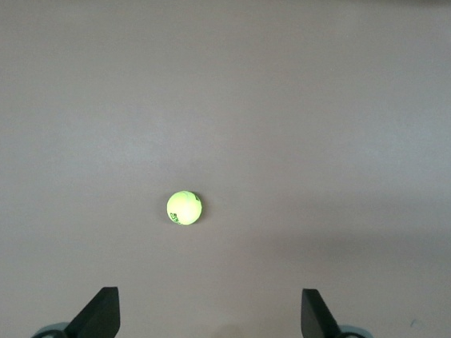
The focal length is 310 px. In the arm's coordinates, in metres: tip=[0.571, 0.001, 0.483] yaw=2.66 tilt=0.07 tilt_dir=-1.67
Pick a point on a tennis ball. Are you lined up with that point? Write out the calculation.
Tennis ball: pixel (183, 205)
Where the gripper would land: (231, 213)
Error right in the picture ~ -0.089 m
Error up in the picture ~ 0.022 m
Picture right, in the arm's axes = (cos(yaw), sin(yaw)) = (cos(2.66), sin(2.66)) = (-0.886, 0.463)
Picture up, in the arm's axes = (-sin(yaw), cos(yaw)) = (-0.463, -0.886)
Move = error right * picture right + error up * picture up = -0.089 * (-0.886, 0.463) + 0.022 * (-0.463, -0.886) = (0.069, -0.061) m
Target = tip + move = (0.571, 0.001) + (0.069, -0.061) = (0.640, -0.060) m
Length of the move = sqrt(0.069**2 + (-0.061)**2) = 0.092 m
Lined up (within 0.02 m)? 0.092 >= 0.02, so no
